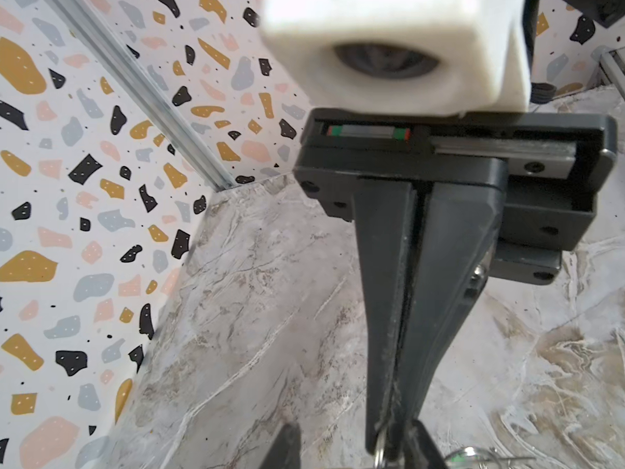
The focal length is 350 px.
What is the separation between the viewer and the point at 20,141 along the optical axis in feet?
1.675

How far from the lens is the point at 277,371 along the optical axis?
0.442 metres

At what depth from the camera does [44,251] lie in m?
0.512

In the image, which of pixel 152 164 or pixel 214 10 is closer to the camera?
pixel 214 10

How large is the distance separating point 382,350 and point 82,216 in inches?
23.02

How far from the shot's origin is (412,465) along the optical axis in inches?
2.99

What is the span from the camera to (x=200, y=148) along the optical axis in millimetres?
756

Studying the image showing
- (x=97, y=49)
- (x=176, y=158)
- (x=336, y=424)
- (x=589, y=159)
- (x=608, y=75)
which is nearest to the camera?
(x=589, y=159)

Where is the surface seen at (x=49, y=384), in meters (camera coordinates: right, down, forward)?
(-0.339, 0.183, 0.487)

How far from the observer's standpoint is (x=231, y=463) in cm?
40.0

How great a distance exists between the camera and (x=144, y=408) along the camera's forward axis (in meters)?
0.510

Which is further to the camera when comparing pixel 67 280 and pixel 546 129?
pixel 67 280

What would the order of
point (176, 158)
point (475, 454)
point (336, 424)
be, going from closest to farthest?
point (475, 454)
point (336, 424)
point (176, 158)

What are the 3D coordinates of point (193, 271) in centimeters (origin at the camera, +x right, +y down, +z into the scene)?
(-20.5, 6.4, 64.2)

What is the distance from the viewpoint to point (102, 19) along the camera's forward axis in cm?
60.6

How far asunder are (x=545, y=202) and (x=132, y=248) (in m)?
0.636

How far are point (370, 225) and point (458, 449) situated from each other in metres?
0.290

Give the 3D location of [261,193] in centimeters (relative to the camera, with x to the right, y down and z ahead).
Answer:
(-9.3, -7.2, 69.1)

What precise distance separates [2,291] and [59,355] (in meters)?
0.102

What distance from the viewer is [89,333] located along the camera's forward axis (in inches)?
21.27

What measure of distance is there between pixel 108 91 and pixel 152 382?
451mm

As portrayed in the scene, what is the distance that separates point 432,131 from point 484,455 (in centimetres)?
29.7
